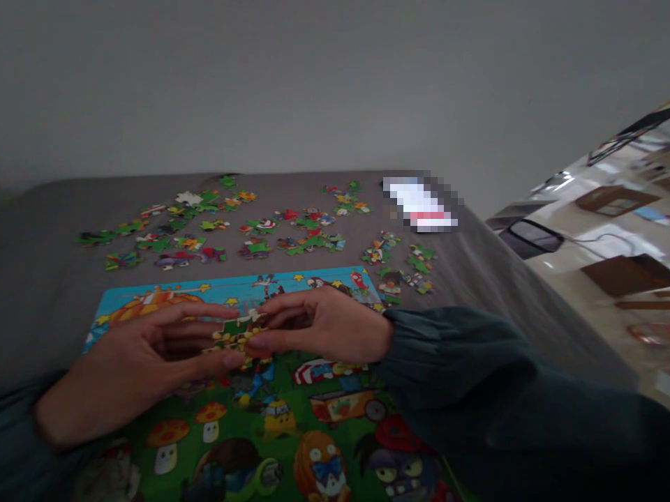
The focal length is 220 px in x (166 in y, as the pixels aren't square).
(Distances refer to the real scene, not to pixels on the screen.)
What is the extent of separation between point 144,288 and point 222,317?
0.417ft

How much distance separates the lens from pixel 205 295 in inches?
8.91

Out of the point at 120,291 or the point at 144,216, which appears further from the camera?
the point at 144,216

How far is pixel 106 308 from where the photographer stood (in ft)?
0.632

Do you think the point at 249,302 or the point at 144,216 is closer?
the point at 249,302

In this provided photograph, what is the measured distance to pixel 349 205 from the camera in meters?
0.385

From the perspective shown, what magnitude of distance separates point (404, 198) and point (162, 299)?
41.8 centimetres

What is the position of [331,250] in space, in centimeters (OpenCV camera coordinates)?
(-0.8, 0.0, 31.4)

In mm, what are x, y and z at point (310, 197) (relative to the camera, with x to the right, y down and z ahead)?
(-43, -118, 372)

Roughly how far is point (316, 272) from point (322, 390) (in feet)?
0.510

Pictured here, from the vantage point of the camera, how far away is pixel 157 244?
0.813ft

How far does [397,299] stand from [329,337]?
0.145 meters

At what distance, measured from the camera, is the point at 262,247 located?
0.287 meters

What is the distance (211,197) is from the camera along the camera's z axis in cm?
31.9

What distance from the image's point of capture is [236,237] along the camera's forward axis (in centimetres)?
28.6

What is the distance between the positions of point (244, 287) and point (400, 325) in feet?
0.553

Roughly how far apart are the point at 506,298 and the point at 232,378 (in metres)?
0.350

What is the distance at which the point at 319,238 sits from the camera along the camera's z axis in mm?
319

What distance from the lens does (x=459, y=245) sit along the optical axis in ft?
1.245

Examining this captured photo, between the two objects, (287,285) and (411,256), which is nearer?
(287,285)

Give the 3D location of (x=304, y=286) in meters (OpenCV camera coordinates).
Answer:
(-0.038, 0.057, 0.266)
